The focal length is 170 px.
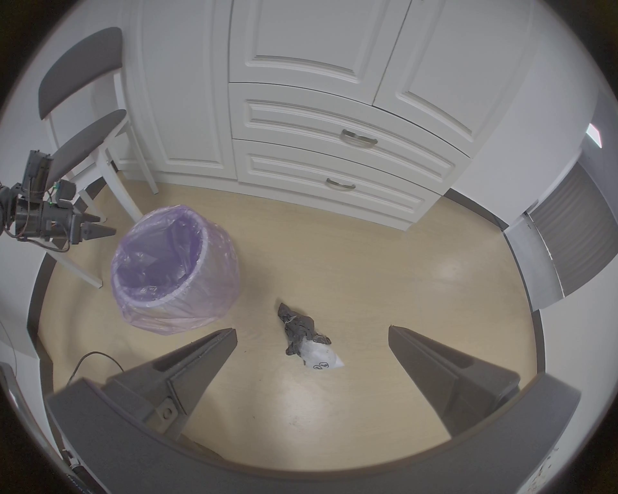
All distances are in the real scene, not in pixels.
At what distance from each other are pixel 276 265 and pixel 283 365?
309 millimetres

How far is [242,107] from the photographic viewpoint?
379 millimetres

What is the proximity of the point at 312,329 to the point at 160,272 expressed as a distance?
42.1cm

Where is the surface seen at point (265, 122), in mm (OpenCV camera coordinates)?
(-129, -372, 420)

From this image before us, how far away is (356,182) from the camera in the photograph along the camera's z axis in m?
0.57

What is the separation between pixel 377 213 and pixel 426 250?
329mm

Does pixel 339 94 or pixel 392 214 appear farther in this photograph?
pixel 392 214

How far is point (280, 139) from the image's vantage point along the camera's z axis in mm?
464

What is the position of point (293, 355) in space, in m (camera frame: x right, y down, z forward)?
(-0.044, 0.303, 0.419)

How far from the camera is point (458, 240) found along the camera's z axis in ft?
2.76

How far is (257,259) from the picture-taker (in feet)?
1.81

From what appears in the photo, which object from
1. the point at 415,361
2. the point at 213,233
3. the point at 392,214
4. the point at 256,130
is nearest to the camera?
the point at 415,361

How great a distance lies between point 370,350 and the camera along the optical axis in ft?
1.49

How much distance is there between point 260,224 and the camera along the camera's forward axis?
0.63 meters

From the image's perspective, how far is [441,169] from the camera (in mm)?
448

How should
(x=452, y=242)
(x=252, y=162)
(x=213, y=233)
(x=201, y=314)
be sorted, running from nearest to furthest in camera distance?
(x=201, y=314), (x=213, y=233), (x=252, y=162), (x=452, y=242)

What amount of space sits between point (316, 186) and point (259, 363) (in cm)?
60.9

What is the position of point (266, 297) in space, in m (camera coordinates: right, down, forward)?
(-0.129, 0.152, 0.493)

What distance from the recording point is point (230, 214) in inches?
24.76

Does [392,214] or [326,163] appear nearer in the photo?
[326,163]

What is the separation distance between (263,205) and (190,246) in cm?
38.7

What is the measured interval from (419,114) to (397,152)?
0.13m
